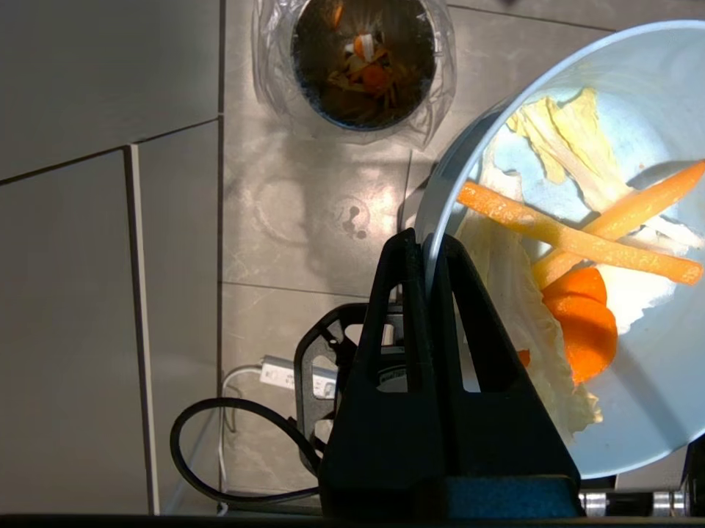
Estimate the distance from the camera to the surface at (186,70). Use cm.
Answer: It's about 66.6 cm away.
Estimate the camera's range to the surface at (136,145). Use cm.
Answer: That's 55.0 cm.
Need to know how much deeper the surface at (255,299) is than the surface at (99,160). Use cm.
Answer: It's 61.3 cm deeper.
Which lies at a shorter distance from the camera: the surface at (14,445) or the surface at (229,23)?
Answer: The surface at (14,445) is nearer.
